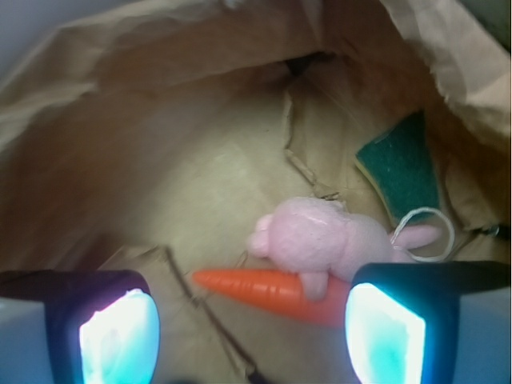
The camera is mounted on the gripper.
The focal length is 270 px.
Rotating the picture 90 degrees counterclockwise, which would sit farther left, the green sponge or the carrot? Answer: the green sponge
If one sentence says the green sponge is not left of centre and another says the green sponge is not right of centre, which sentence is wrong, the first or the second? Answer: the second
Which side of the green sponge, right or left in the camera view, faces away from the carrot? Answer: right
